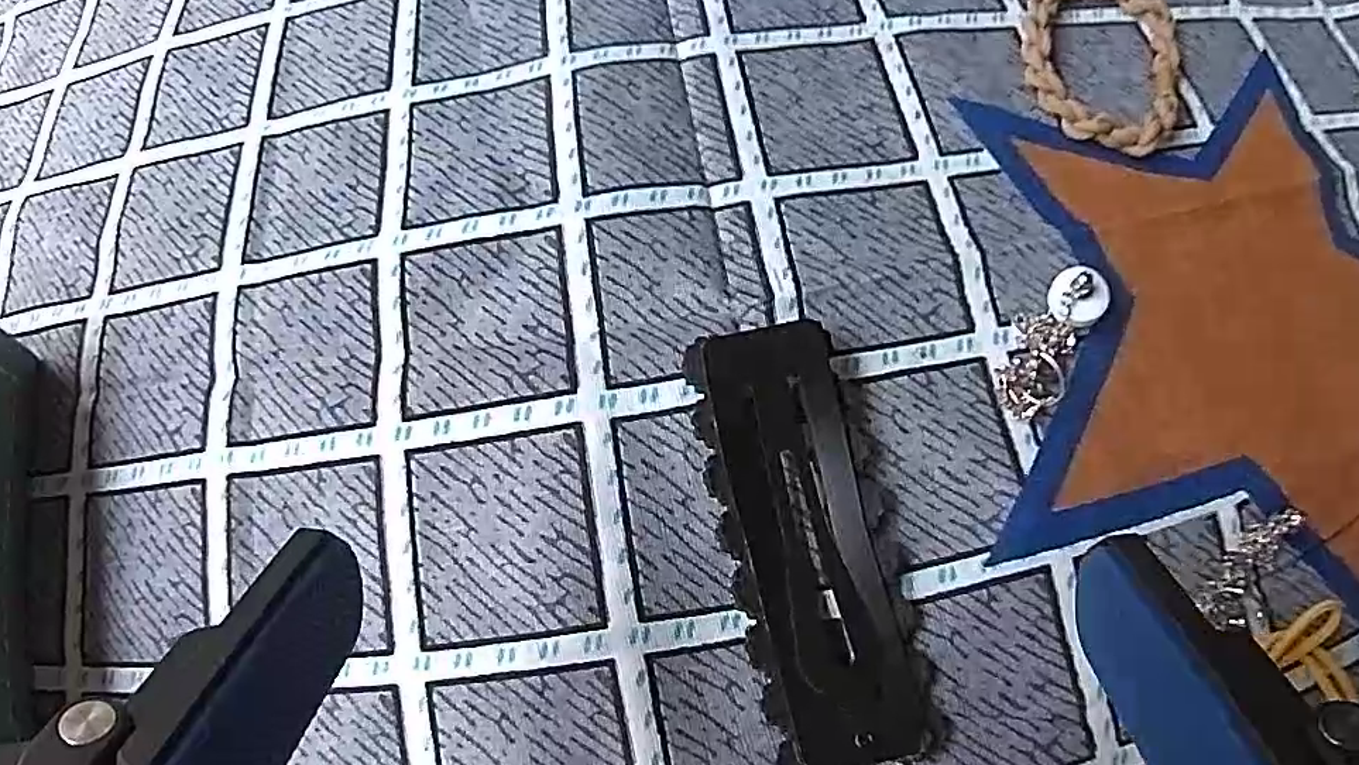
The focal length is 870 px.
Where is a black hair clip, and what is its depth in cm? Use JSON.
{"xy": [822, 553], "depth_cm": 14.3}
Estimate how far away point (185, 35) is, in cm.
20.6
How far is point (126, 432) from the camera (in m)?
0.152
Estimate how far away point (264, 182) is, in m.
0.181
